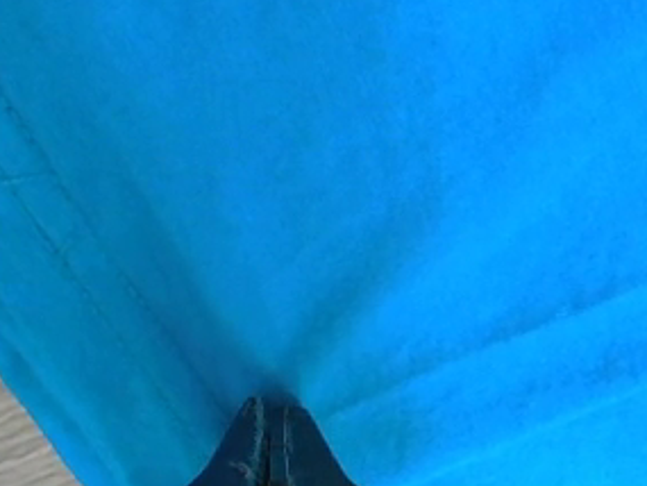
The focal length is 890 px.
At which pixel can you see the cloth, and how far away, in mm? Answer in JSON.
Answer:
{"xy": [475, 103], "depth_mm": 128}

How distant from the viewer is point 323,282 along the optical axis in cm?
14.0

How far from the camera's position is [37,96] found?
0.422ft

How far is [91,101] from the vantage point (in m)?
0.13

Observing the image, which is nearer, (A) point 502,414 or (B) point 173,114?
(B) point 173,114

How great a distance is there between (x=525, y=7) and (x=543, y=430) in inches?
2.82

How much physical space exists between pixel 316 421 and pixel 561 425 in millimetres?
42

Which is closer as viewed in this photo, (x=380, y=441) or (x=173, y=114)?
(x=173, y=114)

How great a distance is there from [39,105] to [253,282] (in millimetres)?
41

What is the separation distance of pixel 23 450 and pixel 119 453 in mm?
18

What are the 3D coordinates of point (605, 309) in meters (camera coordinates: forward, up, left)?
(0.143, -0.011, -0.045)

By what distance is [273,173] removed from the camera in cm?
13.2

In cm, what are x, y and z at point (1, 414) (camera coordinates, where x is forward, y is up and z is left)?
(15.3, -3.0, 5.7)

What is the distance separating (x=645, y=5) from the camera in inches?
4.82

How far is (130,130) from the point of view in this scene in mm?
129

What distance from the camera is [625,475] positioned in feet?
0.52

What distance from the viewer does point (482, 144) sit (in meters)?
0.13
